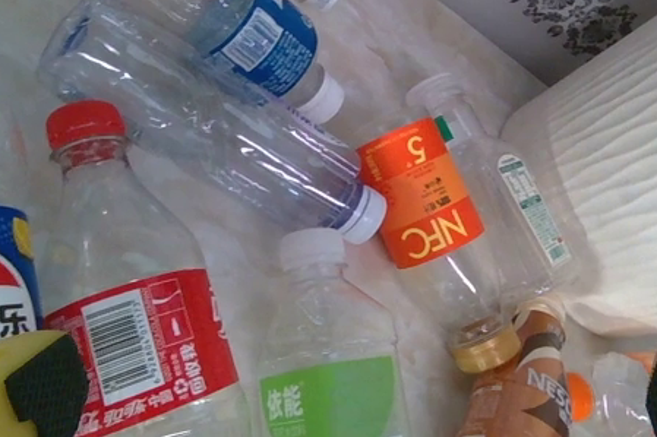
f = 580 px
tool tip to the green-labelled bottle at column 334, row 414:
159 mm
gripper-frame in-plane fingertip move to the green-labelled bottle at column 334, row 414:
Left: 12 mm, down: 126 mm
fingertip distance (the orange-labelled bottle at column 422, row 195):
234 mm
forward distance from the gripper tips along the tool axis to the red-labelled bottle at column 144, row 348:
76 mm
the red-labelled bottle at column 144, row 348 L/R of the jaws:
Left
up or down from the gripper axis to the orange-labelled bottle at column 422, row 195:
Down
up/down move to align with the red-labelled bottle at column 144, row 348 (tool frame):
Down: 72 mm
